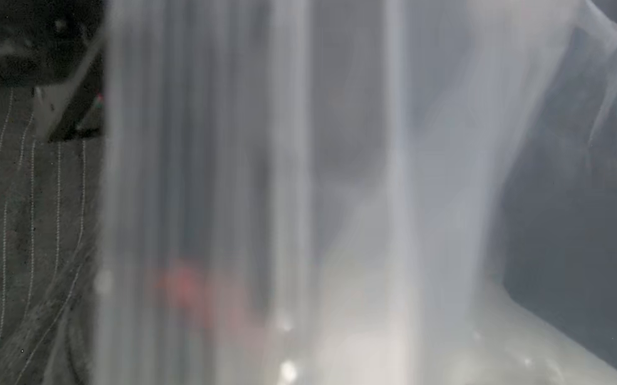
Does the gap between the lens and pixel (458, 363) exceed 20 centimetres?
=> yes
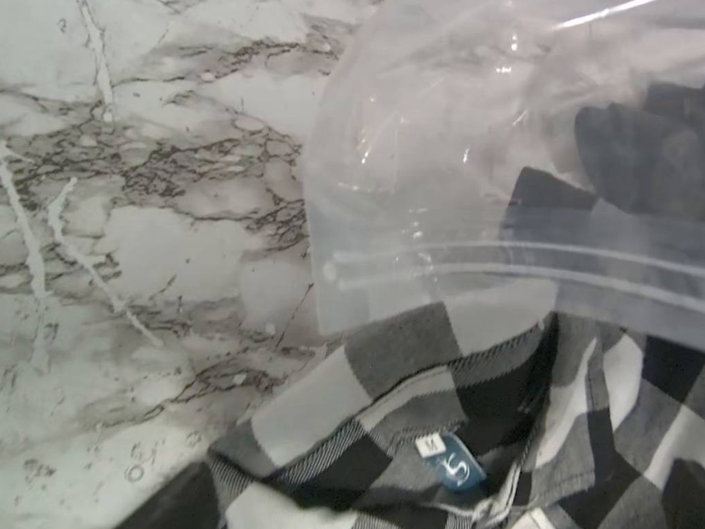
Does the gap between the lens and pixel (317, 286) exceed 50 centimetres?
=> no
